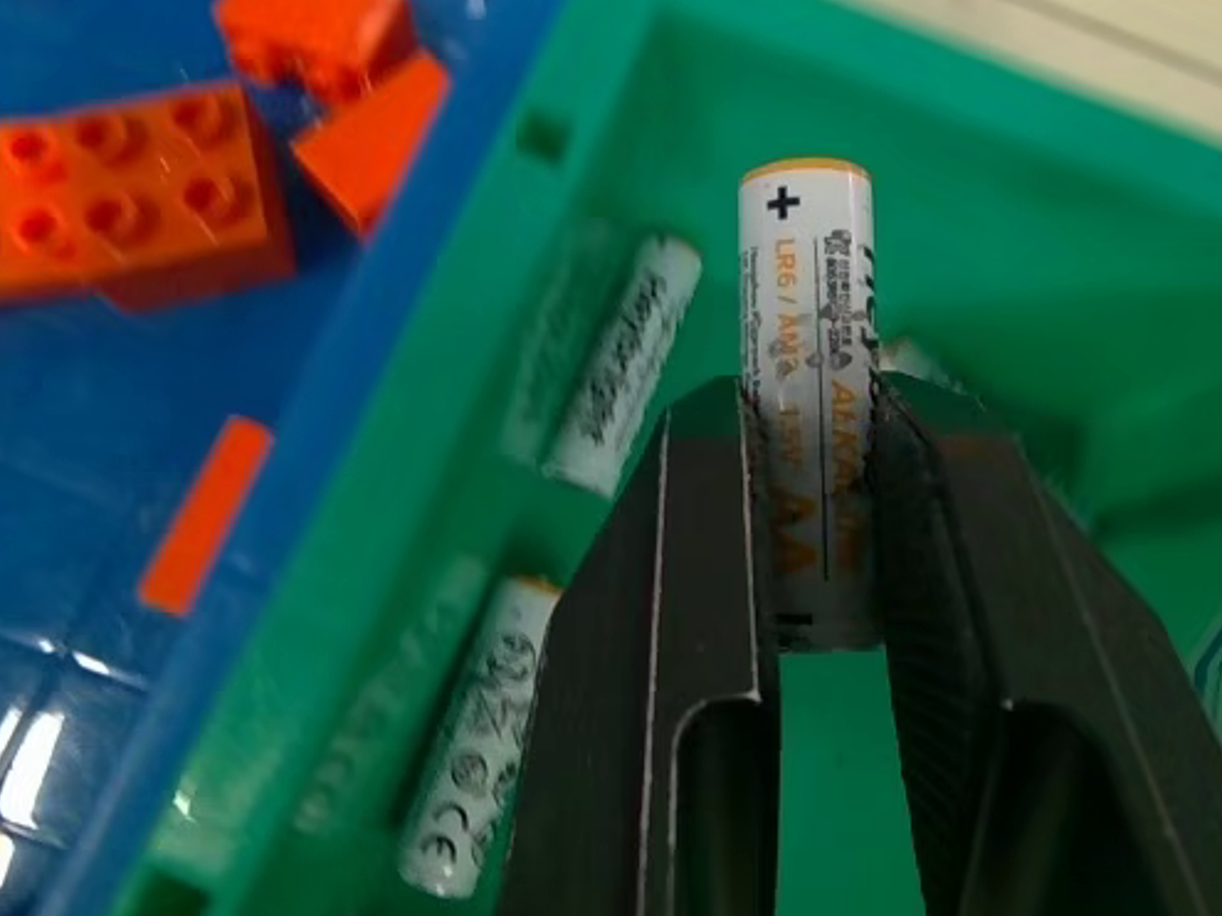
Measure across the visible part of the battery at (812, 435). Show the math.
True span ≈ 4.6 cm
Edge pixels: (807, 161), (816, 650)
Span in the image = √((816 - 807)² + (650 - 161)²) = 489 px
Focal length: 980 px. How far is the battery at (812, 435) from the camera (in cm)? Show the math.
Depth = focal length · true span / span in the image = 980 · 4.6 / 489 = 9.2 cm
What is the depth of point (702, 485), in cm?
7.3
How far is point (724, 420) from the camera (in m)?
0.082
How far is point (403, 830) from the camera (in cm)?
15.7
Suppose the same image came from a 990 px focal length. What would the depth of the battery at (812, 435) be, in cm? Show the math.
Depth = focal length · true span / span in the image = 990 · 4.6 / 489 = 9.3 cm
